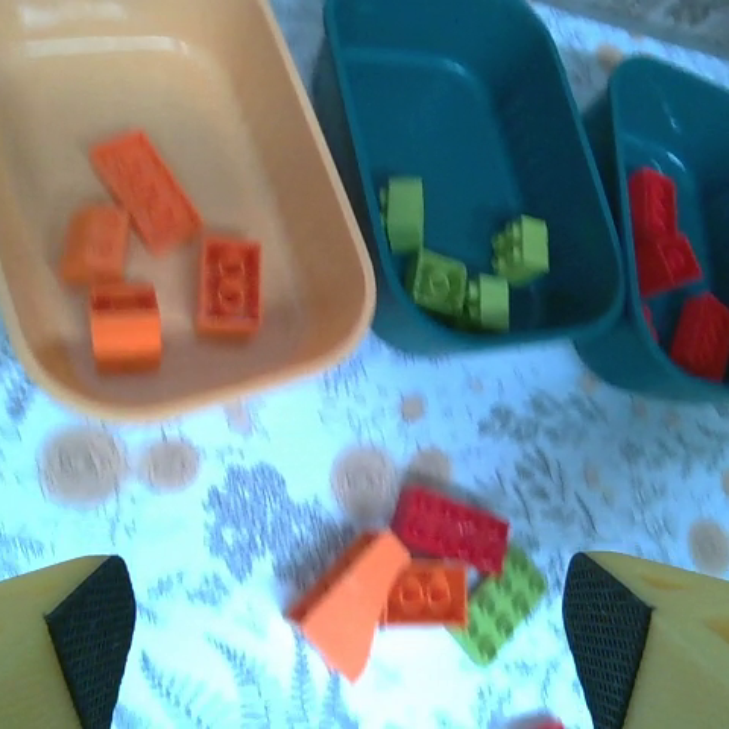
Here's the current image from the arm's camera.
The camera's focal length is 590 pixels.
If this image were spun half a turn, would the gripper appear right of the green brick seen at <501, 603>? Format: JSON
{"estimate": "yes"}

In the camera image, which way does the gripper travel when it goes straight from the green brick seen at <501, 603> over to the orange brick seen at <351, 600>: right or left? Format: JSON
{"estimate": "left"}

